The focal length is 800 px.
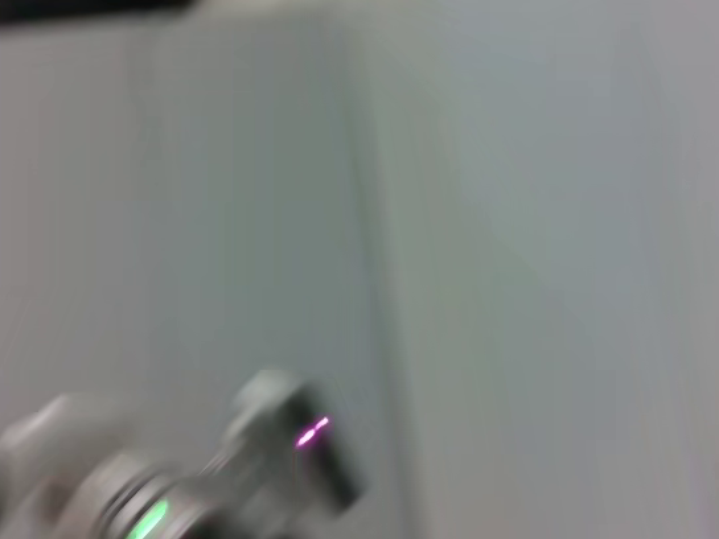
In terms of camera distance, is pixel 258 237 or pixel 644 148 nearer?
pixel 644 148

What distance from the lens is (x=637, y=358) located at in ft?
1.830

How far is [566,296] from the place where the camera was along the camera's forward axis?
24.33 inches

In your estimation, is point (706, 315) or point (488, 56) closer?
point (706, 315)

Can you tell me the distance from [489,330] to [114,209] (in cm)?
43.1

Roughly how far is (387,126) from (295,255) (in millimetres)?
183

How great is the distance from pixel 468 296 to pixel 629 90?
0.250 metres

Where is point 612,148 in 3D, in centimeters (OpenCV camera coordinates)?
(18.0, -8.6, 56.7)

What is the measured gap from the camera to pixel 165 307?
0.865 m

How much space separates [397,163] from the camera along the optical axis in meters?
0.832

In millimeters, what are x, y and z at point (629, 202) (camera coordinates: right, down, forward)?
(189, -47, 556)

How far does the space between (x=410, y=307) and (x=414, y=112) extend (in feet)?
0.648

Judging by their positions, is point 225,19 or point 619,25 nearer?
point 619,25

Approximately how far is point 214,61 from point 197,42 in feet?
0.094

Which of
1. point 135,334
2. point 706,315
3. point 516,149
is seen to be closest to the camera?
point 706,315

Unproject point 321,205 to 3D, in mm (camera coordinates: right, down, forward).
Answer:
(-44, -75, 929)

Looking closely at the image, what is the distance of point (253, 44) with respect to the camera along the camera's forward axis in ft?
3.125

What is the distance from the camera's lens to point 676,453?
534mm

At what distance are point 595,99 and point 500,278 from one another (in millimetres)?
177

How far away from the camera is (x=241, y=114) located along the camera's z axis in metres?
0.930

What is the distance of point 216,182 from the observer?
2.974 feet

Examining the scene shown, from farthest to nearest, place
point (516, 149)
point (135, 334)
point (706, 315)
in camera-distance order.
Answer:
point (135, 334)
point (516, 149)
point (706, 315)

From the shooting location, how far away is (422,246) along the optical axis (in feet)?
2.616
